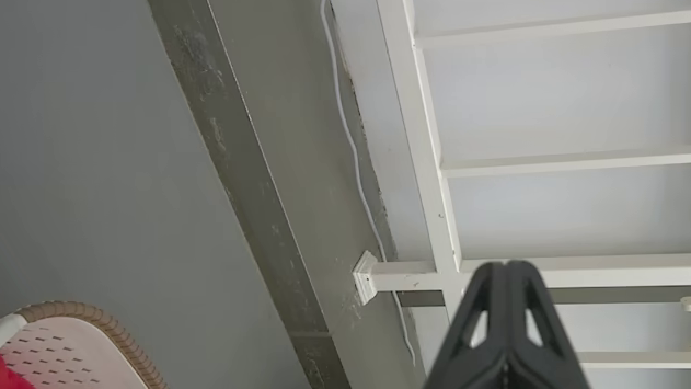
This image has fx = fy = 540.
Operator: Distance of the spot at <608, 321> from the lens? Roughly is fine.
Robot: It's roughly 105 cm from the lens.
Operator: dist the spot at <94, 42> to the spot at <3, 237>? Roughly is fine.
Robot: 22 cm
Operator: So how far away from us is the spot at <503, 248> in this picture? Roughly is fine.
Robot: Estimated at 109 cm.
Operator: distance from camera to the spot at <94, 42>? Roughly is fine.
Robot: 62 cm or so.
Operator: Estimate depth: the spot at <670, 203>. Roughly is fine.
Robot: 94 cm, roughly.
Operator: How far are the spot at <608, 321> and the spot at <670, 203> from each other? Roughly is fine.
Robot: Approximately 29 cm.
